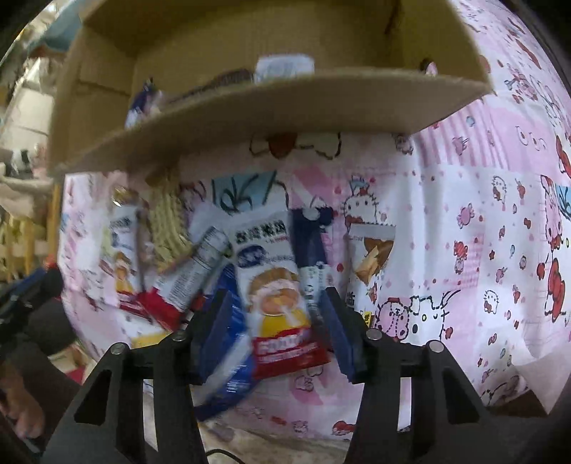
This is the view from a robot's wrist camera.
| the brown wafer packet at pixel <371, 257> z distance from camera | 118 mm |
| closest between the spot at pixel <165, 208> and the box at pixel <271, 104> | the box at pixel <271, 104> |
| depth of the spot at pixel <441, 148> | 109 mm |
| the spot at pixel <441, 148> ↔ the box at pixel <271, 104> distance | 120 mm |
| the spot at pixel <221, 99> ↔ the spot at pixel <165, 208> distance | 110 mm |
